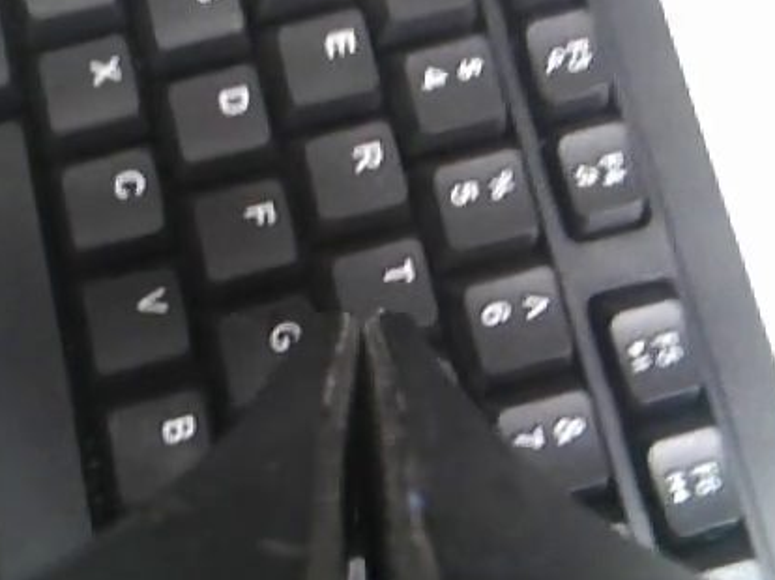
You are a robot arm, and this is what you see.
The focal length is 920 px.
> Does the TCP fall short of the keyboard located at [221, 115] after 8 centimetres along its heading?
No.
> What move in the plane perpendicular to the gripper's axis makes the tool tip face the keyboard head-on? No need to be exact.
2 centimetres to the left and 3 centimetres up should do it.
